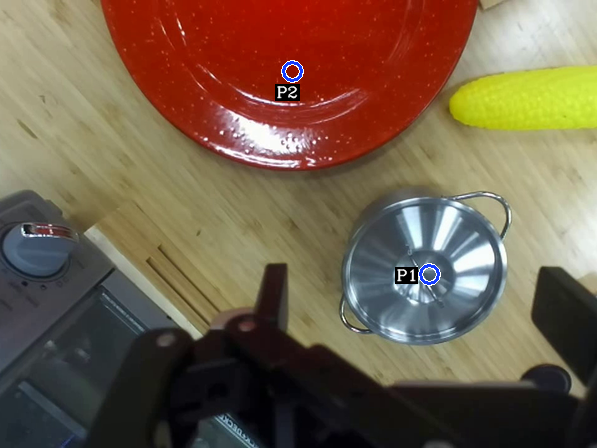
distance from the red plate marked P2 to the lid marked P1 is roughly 7 in
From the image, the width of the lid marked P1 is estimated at 5 in.
